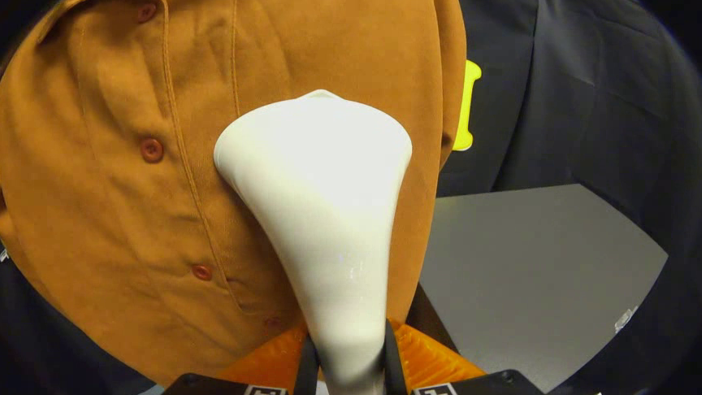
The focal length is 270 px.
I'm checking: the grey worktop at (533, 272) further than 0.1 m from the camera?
yep

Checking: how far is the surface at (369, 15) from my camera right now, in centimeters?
approx. 12.0 cm

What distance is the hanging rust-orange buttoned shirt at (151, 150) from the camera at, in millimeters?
approx. 116 mm

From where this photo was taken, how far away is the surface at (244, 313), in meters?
approx. 0.179 m

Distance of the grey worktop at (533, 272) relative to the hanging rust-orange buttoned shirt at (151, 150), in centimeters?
approx. 36.3 cm

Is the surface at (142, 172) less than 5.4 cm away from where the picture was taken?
nope

